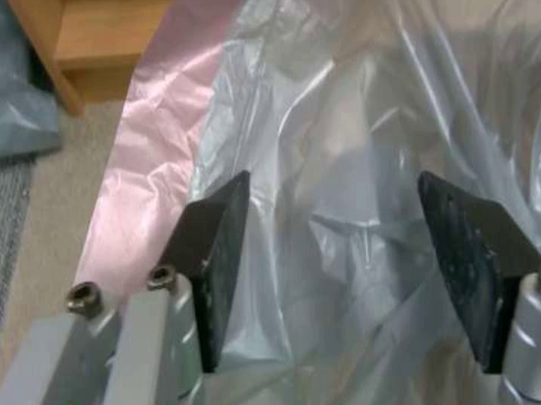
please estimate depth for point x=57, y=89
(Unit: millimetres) 458 millimeters
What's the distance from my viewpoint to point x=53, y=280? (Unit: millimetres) 409 millimeters
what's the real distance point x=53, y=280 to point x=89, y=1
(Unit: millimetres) 256 millimeters
